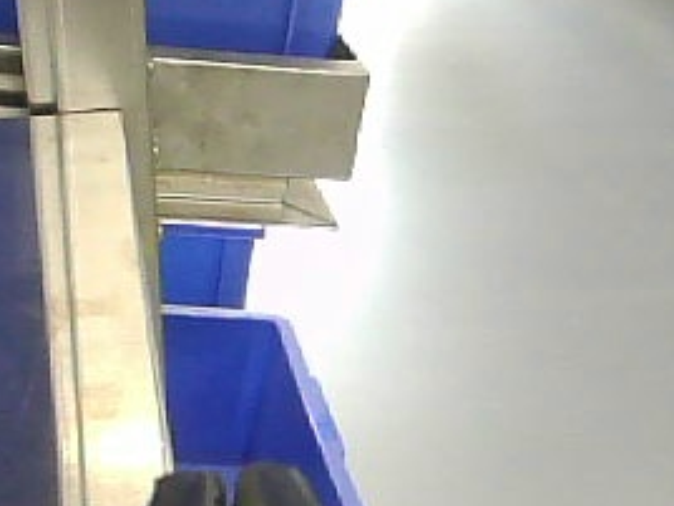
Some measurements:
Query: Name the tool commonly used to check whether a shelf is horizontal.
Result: a spirit level
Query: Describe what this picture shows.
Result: Blue plastic bins sit beside a metal frame, with a plain grey surface to the right and dark gripper tips at the bottom edge.
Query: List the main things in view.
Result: blue bins, metal frame, grey surface, dark gripper tips
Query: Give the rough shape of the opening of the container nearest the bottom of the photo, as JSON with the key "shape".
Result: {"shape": "rectangular"}
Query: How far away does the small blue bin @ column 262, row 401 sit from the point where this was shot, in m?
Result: Maybe 1.26 m.
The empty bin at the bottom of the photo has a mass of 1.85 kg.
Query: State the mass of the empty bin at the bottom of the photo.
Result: The empty bin has a mass of 1.85 kg.
